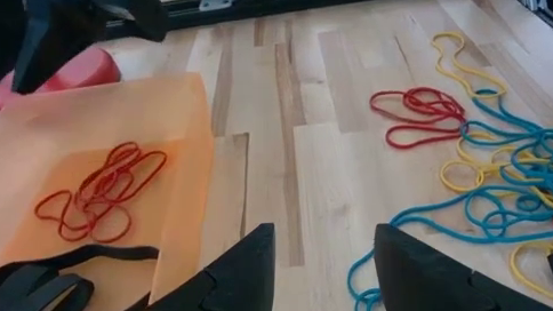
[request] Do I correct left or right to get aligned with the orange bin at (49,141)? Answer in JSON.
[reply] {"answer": "left"}
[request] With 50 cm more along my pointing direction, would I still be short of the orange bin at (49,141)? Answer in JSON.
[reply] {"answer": false}
